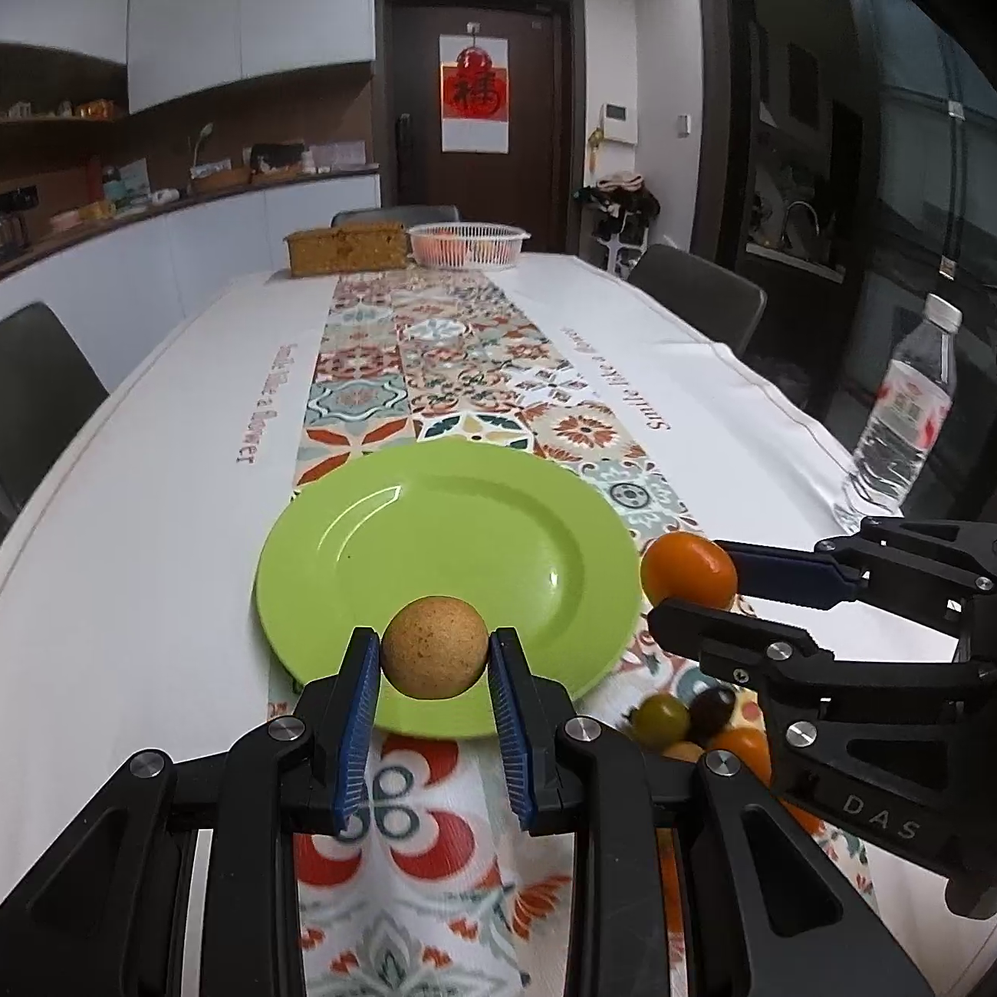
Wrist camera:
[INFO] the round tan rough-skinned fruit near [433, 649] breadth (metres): 0.03
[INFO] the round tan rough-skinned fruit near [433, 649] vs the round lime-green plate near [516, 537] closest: round tan rough-skinned fruit
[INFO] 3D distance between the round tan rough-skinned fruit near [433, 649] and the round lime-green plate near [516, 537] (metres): 0.19
